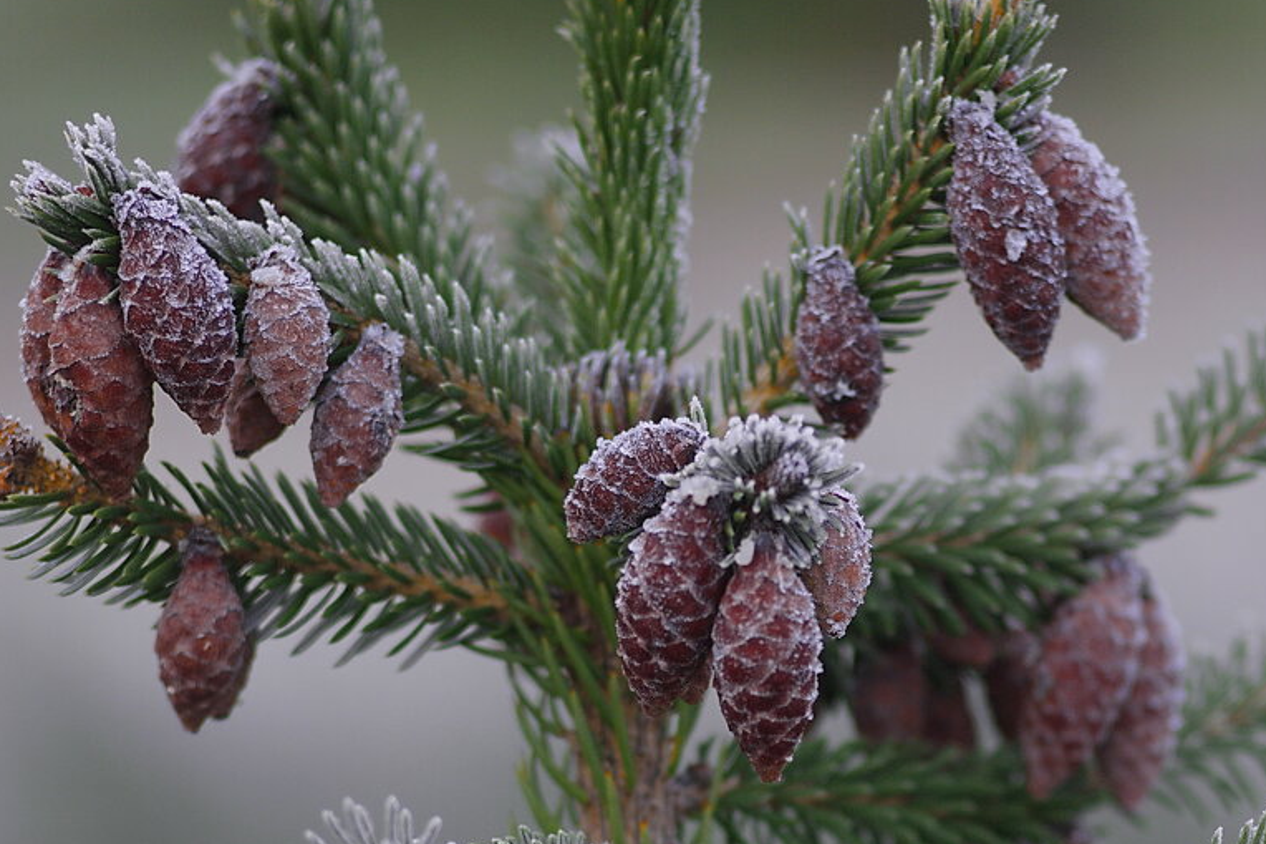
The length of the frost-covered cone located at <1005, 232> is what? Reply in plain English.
It's about 42 mm long.
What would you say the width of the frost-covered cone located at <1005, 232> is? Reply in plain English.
Around 16 mm across.
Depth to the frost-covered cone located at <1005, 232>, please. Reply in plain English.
Approximately 353 mm.
